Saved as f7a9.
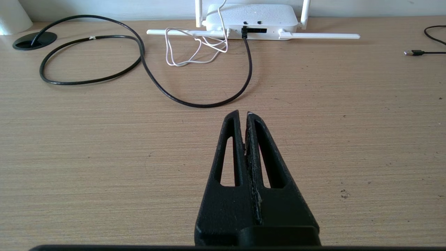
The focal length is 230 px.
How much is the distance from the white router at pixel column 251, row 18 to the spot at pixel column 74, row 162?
44.2 centimeters

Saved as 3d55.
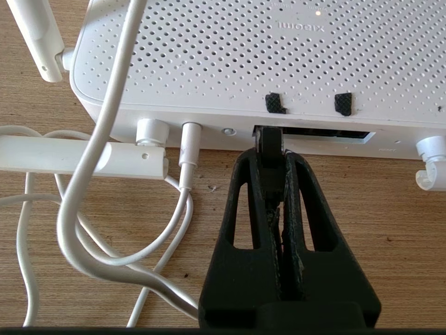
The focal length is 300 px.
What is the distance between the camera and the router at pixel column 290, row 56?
13.4 centimeters

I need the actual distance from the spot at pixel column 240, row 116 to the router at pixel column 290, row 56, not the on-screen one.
3.8 centimeters

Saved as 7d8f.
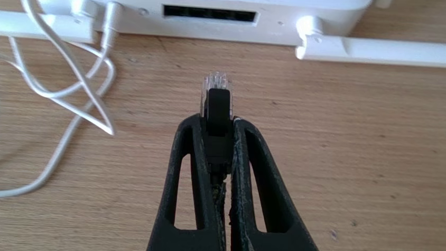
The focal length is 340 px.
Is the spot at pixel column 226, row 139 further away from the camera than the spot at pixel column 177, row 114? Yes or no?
No

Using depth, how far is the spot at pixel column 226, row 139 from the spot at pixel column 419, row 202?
13.3 centimeters

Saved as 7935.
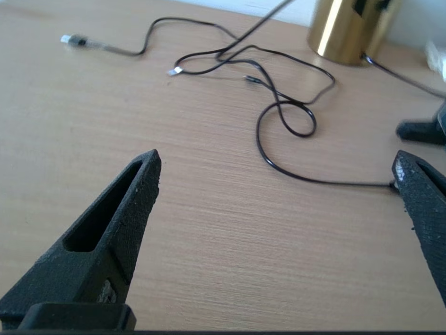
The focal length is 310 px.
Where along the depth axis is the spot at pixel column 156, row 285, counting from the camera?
23.6 centimeters

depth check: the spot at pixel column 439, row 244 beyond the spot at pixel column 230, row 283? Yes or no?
No

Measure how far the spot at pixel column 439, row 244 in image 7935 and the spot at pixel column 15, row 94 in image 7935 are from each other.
41.7 centimeters

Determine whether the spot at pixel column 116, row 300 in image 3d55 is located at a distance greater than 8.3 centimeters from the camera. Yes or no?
Yes

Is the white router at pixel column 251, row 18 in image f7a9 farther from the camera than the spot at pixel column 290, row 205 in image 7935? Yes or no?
Yes

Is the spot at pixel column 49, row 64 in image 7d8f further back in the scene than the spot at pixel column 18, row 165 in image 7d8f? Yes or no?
Yes

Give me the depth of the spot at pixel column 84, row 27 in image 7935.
46.7 centimeters

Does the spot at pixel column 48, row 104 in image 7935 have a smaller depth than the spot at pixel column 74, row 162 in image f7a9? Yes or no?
No

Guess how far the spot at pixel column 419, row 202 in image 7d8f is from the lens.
18.9 centimeters

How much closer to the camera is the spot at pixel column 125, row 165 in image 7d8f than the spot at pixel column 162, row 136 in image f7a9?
15.4 centimeters

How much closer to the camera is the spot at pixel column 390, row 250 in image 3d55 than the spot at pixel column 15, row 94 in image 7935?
22.4 centimeters

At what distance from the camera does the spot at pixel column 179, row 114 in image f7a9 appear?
35.8 centimeters

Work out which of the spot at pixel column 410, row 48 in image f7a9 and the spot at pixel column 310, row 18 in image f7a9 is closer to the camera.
The spot at pixel column 410, row 48 in image f7a9

